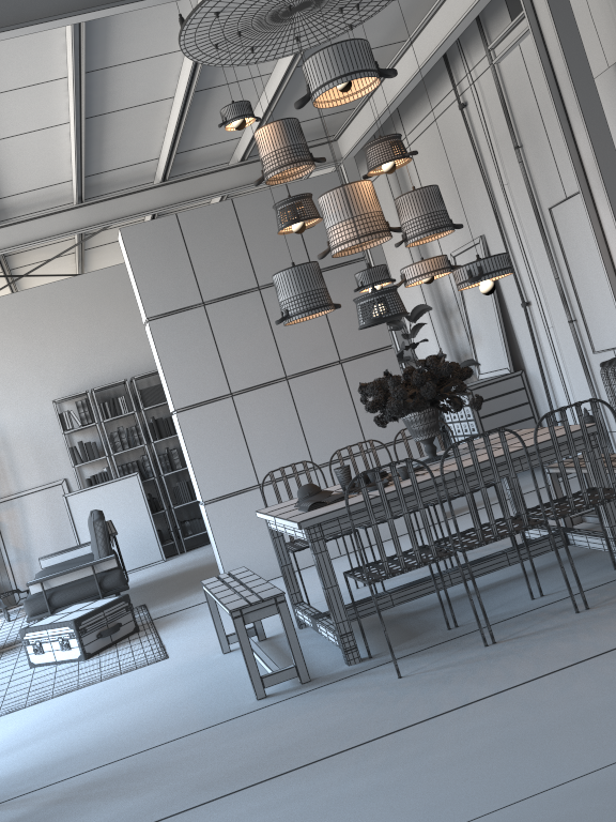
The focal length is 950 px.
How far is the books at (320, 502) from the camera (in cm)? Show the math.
Endpoints: (297, 508), (342, 493)
Real size ≈ 26.7 cm
Size in the image = sqrt((342 - 297)^2 + (508 - 493)^2) = 47 px
Distance = focal length * real size / size in the image = 950 * 26.7 / 47 = 539.7 cm
